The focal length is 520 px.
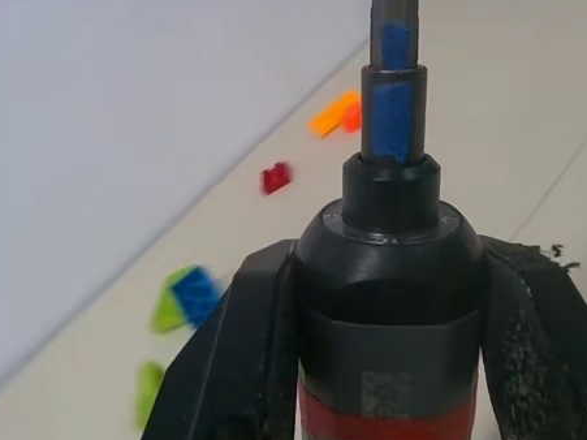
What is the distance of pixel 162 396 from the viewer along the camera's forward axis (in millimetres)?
66

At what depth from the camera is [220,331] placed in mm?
70

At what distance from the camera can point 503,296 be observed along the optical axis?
0.259 ft

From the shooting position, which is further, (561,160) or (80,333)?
(80,333)

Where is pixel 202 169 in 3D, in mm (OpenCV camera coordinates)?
(-105, -59, 614)

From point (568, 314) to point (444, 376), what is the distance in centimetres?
2.5

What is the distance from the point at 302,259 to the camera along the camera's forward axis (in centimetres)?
8.8

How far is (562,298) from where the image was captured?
6.8 cm

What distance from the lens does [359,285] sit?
80mm

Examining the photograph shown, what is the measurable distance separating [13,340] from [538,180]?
51.9 centimetres

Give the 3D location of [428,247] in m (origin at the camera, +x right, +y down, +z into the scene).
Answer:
(0.021, 0.004, 0.079)

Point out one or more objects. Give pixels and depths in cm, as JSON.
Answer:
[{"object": "electric screwdriver", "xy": [388, 337], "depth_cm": 8.0}]

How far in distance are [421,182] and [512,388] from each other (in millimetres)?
34

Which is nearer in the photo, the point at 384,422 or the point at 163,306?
the point at 384,422

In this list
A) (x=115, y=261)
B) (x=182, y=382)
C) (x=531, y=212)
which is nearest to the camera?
(x=182, y=382)

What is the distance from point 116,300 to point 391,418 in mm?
502

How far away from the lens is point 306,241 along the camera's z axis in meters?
0.089

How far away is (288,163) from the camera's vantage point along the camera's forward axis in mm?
544
